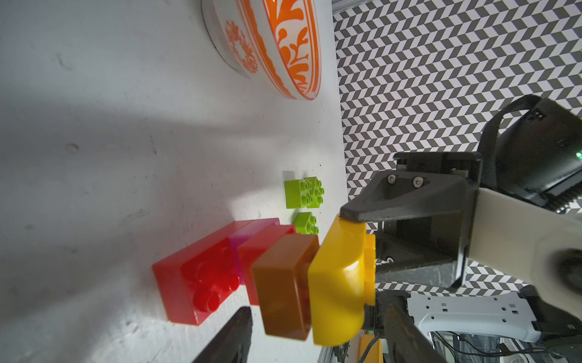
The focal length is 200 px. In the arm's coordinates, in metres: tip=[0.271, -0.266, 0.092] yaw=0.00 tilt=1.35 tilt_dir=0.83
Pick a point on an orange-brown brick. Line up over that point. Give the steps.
Orange-brown brick: at (283, 282)
Spot straight below the gripper: (222, 304)
Error right in the image: about -0.021 m (measured in the arm's xy plane; from this camera angle, the point appears right of the landing spot)
Error up in the image: about 0.012 m
Image right, in the arm's axes = (cos(yaw), sin(yaw)) = (cos(0.00), sin(0.00)) = (1.000, 0.000)
Image up, in the arm's axes = (-sin(yaw), cos(yaw)) = (0.000, 1.000)
Move = error right * image right + error up * image up = -0.021 * (1.000, 0.000) + 0.012 * (0.000, 1.000) = (-0.021, 0.012) m
Goal = tip + move = (0.271, -0.266) + (-0.021, 0.012) = (0.250, -0.254) m
Distance to move = sqrt((-0.021)^2 + 0.012^2) = 0.024 m
Lined up to begin with (within 0.02 m)? 0.024 >= 0.02, so no
